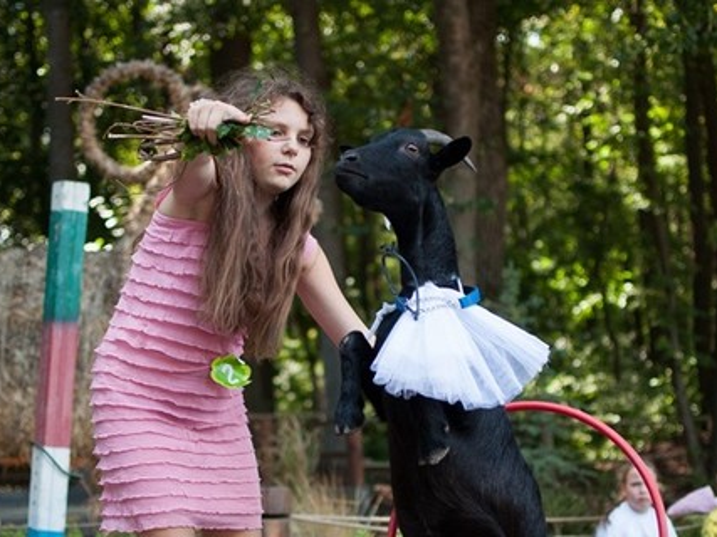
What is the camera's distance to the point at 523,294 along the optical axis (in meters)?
18.1

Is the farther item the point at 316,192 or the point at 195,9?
the point at 195,9

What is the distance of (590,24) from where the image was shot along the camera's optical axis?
1912 centimetres

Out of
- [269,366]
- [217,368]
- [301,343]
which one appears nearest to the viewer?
[217,368]

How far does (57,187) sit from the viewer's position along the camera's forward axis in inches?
179

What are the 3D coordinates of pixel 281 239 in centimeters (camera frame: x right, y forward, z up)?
(-19, 397, 7)

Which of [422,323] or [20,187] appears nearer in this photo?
[422,323]

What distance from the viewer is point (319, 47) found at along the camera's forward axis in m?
12.8

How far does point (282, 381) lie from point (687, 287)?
676 cm

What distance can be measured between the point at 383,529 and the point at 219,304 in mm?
3341

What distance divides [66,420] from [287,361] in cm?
1886

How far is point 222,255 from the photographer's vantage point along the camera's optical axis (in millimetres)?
3785

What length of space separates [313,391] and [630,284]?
5180 mm

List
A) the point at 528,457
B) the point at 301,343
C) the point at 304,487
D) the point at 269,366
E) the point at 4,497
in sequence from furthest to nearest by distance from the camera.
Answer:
the point at 301,343 > the point at 269,366 > the point at 4,497 > the point at 528,457 > the point at 304,487

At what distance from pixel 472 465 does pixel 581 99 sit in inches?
563

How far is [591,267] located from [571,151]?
151 centimetres

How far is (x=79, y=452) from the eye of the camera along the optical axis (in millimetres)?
8704

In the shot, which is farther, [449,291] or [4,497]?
[4,497]

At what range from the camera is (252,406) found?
51.7 feet

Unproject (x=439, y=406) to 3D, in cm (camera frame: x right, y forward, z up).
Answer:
(20, 396, -34)

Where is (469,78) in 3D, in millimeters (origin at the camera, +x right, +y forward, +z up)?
(764, 11224, 1313)

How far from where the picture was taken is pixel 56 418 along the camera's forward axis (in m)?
4.67

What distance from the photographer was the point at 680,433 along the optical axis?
17167 mm
